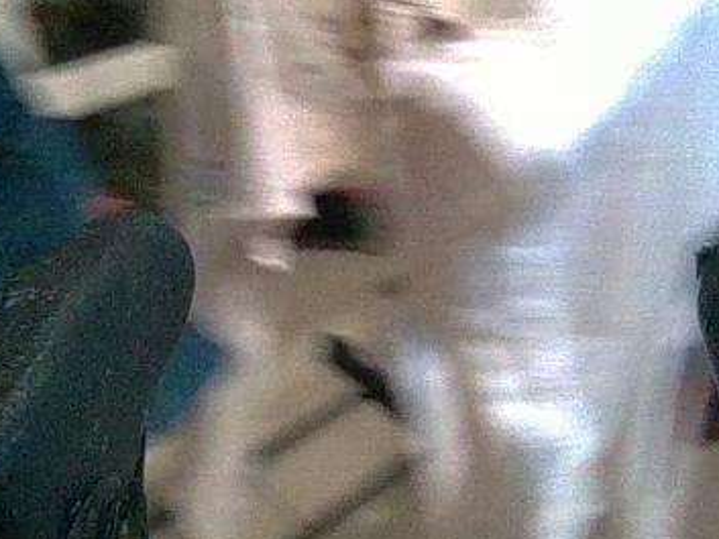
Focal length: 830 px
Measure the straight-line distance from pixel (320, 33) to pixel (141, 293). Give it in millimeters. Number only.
777
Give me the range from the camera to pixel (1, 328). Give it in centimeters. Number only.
7.3
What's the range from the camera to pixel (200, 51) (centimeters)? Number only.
75.2
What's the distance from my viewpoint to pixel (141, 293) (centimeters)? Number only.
8.7
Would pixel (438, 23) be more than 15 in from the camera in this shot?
Yes.
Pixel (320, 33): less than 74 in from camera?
Yes.
